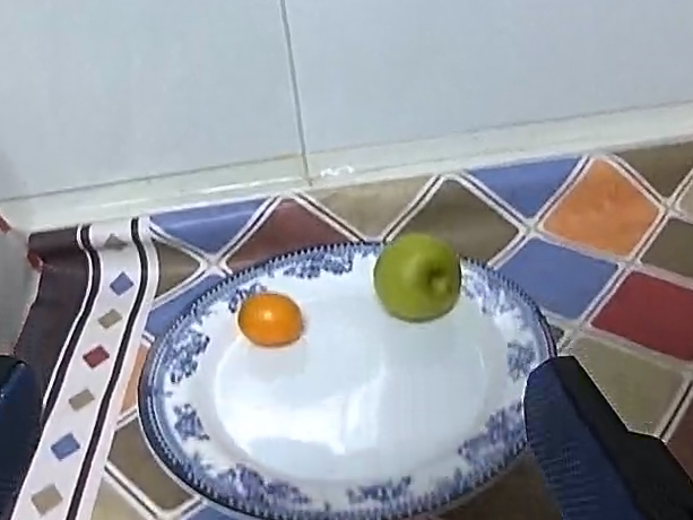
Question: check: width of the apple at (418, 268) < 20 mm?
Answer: No

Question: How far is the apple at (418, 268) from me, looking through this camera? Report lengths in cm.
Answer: Estimated at 37.1 cm.

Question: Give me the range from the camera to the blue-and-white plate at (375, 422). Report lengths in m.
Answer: 0.326 m or so.

